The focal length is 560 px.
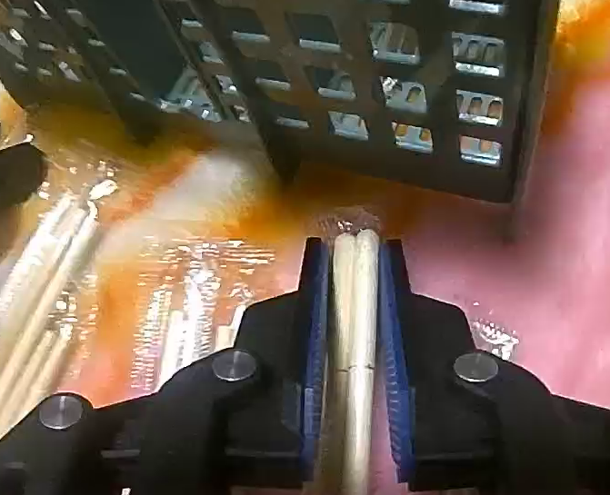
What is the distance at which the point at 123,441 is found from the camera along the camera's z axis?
0.077 meters

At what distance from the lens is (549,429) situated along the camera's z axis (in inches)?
2.71

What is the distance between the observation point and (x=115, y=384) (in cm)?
13.3

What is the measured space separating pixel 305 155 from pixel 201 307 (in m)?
0.046

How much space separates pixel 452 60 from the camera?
0.273 ft

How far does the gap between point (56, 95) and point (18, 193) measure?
3.8 centimetres

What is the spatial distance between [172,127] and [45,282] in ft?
0.196

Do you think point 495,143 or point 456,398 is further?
point 495,143

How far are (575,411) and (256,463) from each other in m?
0.047

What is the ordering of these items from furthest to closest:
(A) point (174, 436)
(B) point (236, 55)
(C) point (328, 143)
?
(C) point (328, 143), (B) point (236, 55), (A) point (174, 436)

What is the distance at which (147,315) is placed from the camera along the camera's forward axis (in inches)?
5.46

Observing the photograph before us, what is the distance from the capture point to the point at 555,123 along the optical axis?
0.130 metres

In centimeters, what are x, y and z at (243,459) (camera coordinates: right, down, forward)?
(-0.9, 3.0, 7.3)

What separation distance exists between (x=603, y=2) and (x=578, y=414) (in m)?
0.128

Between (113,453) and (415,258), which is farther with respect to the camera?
(415,258)

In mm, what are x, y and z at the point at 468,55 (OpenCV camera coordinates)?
(27, -31, 85)

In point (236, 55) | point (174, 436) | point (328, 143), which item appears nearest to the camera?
point (174, 436)

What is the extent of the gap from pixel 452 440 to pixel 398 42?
65 mm

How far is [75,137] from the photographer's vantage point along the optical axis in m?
0.172

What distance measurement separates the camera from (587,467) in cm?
6.8

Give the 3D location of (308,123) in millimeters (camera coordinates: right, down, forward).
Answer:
(1, -27, 122)

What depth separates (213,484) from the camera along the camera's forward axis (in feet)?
0.216

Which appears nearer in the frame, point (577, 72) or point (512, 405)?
point (512, 405)
